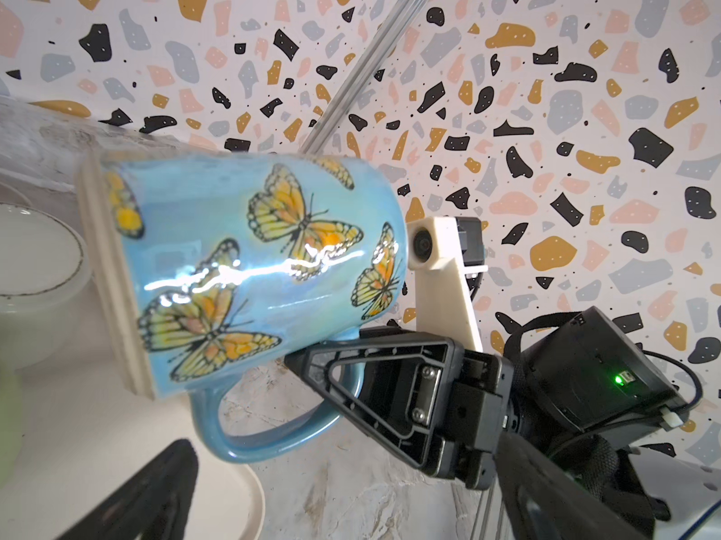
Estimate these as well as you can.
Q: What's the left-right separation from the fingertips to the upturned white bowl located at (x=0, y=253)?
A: That's 21 cm to the left.
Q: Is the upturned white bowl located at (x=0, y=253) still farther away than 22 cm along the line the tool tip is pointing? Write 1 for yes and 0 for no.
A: 0
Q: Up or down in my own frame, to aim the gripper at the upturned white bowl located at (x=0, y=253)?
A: It's up in the gripper's frame.
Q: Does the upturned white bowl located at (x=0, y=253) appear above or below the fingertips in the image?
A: In the image, the upturned white bowl located at (x=0, y=253) is above the fingertips.
